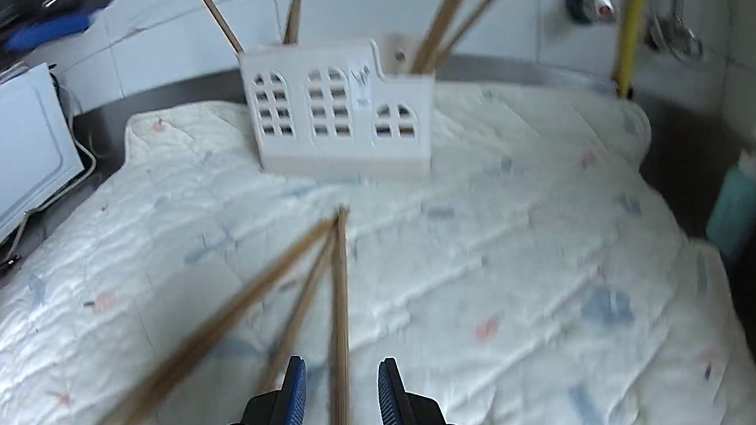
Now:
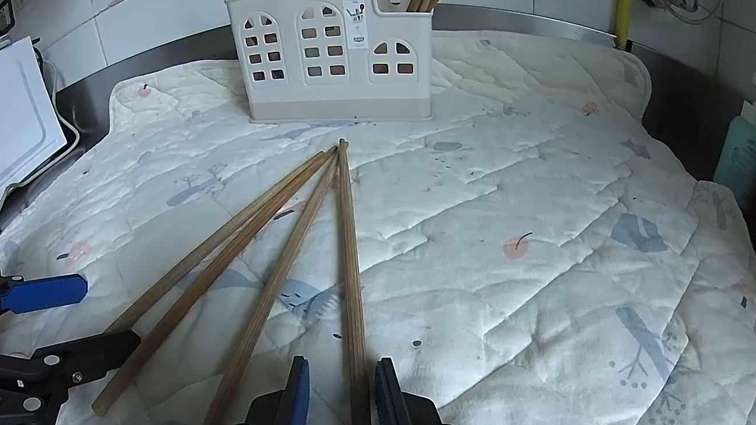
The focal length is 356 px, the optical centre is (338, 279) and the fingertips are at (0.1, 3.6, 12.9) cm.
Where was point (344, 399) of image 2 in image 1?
out of view
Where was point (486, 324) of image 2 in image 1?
[449, 402]
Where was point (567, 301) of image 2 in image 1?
[524, 381]
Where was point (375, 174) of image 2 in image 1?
[371, 247]
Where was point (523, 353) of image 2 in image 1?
out of view
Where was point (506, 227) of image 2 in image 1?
[482, 306]
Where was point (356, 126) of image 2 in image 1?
[359, 186]
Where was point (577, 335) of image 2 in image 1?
[525, 414]
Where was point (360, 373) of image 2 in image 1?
out of view
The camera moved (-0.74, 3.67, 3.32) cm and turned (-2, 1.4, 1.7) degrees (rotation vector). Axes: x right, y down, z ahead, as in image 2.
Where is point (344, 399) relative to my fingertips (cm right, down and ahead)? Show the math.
In image 1: out of view, so can't triangulate
Depth by eye ≈ 12.4 cm
Right of the camera ≈ 0.2 cm
Down from the camera ≈ 4.4 cm
From the fingertips = (right, down, depth) - fingertips = (0.2, 4.4, 12.4) - (0.1, 3.6, 12.9) = (0.1, 0.8, -0.5) cm
If I closed now, would that point be between the fingertips? yes
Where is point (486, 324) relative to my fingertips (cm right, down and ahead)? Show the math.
In image 1: (449, 402)
Lens distortion: too large to triangulate
Depth by eye ≈ 13.8 cm
Right of the camera ≈ 6.2 cm
Down from the camera ≈ 1.9 cm
From the fingertips = (right, down, depth) - fingertips = (6.2, 1.9, 13.8) - (0.1, 3.6, 12.9) = (6.1, -1.7, 0.9) cm
If I closed now, would that point be between the fingertips? no
